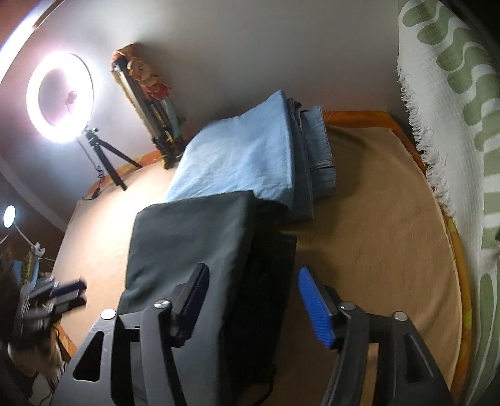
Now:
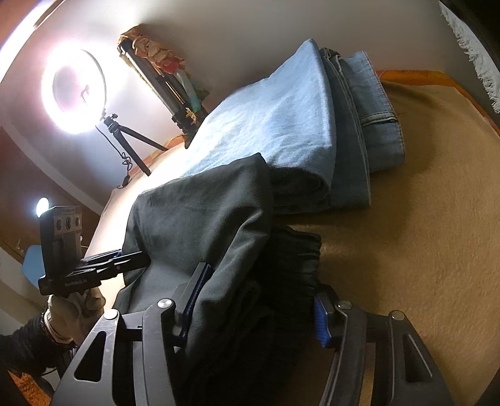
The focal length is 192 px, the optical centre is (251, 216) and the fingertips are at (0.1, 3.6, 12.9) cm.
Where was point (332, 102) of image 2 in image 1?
[293, 156]
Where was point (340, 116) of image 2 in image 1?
[297, 164]
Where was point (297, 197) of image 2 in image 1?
[268, 214]
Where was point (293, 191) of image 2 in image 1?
[267, 212]
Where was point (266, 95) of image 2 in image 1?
[241, 134]
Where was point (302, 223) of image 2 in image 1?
[269, 228]
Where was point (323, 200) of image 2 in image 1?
[285, 217]
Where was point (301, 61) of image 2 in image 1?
[271, 112]
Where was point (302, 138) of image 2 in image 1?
[274, 180]
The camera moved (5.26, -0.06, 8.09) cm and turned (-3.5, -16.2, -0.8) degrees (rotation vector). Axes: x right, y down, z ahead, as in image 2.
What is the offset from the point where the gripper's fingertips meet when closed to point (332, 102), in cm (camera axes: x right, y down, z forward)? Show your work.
In image 1: (293, 156)
Lens distortion: too large to triangulate
Depth: about 11.9 cm
Right of the camera: about 6.2 cm
Down from the camera: about -8.7 cm
Offset = (right, down, depth) - fingertips = (6.2, -8.7, 11.9) - (0.1, 3.6, 12.9) = (6.1, -12.3, -1.0) cm
Would the fingertips close on that exact spot? no
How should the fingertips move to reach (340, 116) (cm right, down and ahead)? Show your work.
In image 1: (297, 164)
Lens distortion: too large to triangulate
Depth: about 11.8 cm
Right of the camera: about 6.6 cm
Down from the camera: about -7.4 cm
Offset = (right, down, depth) - fingertips = (6.6, -7.4, 11.8) - (0.1, 3.6, 12.9) = (6.5, -11.0, -1.1) cm
Would the fingertips close on that exact spot? no
